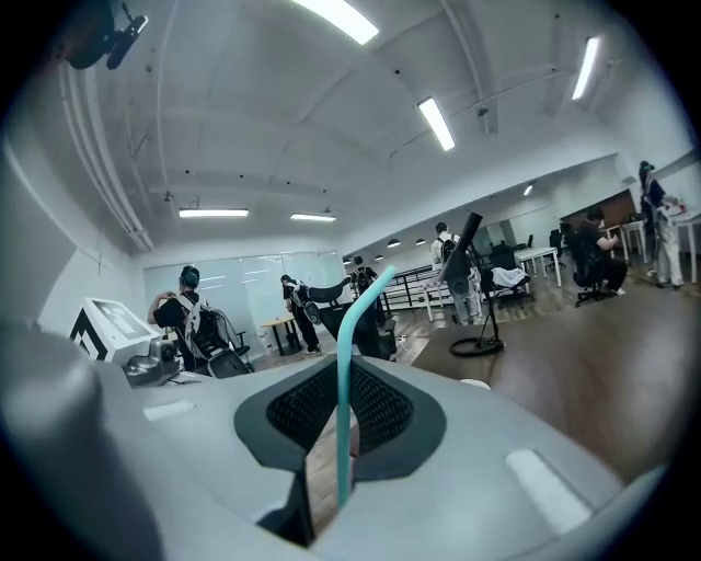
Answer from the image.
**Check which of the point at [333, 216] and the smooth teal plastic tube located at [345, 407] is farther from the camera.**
The point at [333, 216]

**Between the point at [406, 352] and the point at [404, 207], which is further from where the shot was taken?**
The point at [404, 207]

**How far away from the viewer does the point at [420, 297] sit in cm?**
416 cm

